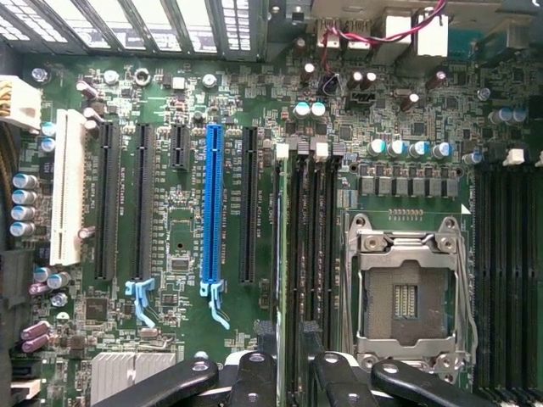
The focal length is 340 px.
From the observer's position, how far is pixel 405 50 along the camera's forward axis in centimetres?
18.9

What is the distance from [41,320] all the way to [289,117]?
0.190 meters

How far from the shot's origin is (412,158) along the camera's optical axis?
0.207 m

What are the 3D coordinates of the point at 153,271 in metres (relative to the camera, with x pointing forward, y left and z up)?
(0.198, 0.070, -0.038)

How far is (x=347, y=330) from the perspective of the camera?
200 millimetres

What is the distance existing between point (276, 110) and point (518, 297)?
19.0cm

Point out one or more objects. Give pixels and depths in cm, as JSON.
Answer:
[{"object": "socket", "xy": [407, 289], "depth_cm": 20.2}]

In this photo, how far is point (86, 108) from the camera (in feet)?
0.620

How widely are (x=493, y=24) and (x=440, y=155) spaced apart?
0.261 ft

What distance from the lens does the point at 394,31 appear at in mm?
180

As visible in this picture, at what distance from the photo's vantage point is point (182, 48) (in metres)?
0.193

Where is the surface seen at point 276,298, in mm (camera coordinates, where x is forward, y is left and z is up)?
(199, -3, -54)

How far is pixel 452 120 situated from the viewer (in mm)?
210

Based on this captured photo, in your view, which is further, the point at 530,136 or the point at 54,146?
the point at 530,136

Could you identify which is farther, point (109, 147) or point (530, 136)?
point (530, 136)

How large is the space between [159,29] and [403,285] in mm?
200

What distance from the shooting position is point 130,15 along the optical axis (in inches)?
6.39
